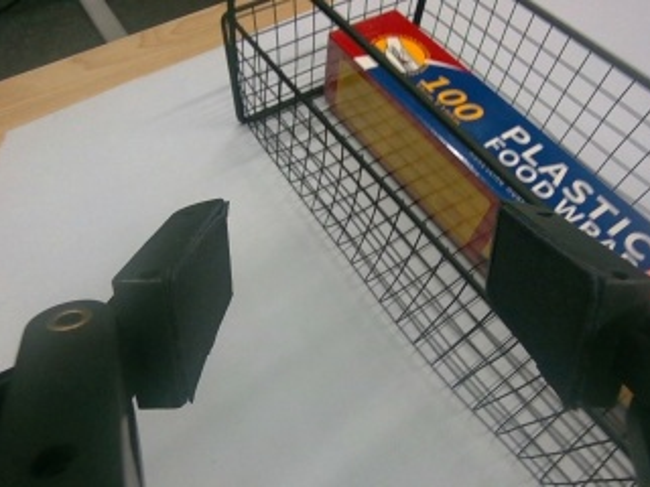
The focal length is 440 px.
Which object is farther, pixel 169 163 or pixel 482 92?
pixel 169 163

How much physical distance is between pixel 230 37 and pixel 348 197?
10.8 cm

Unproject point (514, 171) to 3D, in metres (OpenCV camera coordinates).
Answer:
(0.089, -0.034, 0.205)

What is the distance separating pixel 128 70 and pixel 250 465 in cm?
29.8

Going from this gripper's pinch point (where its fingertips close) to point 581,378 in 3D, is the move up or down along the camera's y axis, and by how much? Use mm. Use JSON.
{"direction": "down", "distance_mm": 28}

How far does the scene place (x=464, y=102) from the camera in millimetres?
227

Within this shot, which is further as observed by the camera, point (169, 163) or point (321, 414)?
point (169, 163)

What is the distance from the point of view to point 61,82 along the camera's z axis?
0.329 metres

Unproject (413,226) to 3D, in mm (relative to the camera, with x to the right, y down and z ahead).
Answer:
(51, -10, 255)

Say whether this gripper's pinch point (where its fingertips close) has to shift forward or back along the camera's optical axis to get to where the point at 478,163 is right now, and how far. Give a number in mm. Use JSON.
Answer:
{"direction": "forward", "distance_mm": 100}

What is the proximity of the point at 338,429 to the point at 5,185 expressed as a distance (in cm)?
23.3

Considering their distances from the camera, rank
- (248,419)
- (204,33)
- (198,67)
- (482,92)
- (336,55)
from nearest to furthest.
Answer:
(248,419), (482,92), (336,55), (198,67), (204,33)

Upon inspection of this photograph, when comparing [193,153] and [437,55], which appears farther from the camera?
[193,153]

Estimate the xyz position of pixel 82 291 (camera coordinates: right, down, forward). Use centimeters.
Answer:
(-12.4, 2.4, 22.6)

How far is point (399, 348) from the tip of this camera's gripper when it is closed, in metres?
0.128

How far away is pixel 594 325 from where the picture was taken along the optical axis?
0.073 meters

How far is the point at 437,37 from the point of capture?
349 mm

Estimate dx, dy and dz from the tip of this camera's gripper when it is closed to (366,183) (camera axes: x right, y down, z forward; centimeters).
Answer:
(1.9, -3.2, 16.1)

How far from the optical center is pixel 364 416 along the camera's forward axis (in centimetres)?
20.1

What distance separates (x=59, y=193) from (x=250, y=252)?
0.389ft

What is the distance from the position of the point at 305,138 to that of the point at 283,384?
0.154 metres

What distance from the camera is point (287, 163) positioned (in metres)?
0.274

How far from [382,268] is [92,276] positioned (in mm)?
153

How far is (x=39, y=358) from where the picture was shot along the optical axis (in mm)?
64

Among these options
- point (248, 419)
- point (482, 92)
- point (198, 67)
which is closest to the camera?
point (248, 419)

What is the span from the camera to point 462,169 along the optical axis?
0.213m

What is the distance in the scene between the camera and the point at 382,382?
0.687ft
